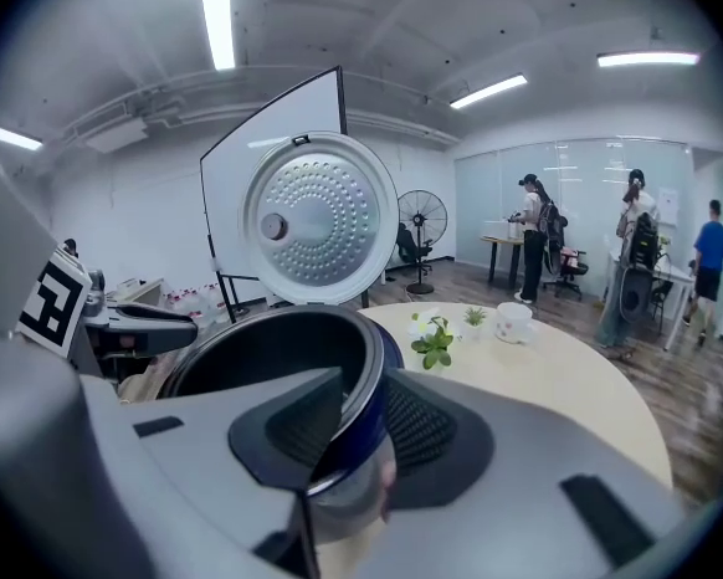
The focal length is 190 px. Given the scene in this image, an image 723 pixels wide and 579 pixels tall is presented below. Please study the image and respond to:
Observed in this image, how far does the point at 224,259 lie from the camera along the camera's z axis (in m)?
1.123

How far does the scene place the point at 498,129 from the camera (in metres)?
2.293

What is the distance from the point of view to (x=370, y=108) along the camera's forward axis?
95.30 inches

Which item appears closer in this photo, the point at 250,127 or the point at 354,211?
the point at 354,211

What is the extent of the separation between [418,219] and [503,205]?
6.513ft

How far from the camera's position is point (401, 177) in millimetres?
3246

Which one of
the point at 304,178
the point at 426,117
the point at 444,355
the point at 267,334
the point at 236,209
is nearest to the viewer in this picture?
the point at 267,334

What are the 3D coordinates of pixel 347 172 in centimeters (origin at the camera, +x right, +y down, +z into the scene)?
(-2.1, -16.6, 23.6)

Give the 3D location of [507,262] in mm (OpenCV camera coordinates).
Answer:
(2789, -485, 3006)

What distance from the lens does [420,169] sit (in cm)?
334.4

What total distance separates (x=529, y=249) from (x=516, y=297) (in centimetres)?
67.9

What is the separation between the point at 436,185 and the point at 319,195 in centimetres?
426.2

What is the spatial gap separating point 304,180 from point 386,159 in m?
3.653

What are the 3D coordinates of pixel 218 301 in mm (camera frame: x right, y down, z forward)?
(-1931, 177, 2173)

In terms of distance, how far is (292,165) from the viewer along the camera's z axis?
0.247m

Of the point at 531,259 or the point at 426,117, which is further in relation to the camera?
the point at 426,117

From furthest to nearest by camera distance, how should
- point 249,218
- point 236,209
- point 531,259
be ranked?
point 531,259 > point 236,209 > point 249,218

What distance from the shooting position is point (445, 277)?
313.0 cm

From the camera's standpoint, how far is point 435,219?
231.6cm

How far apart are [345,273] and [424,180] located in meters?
4.087

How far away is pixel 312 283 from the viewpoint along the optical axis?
298 mm

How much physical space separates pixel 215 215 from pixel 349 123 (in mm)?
2968

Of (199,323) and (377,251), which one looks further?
(199,323)
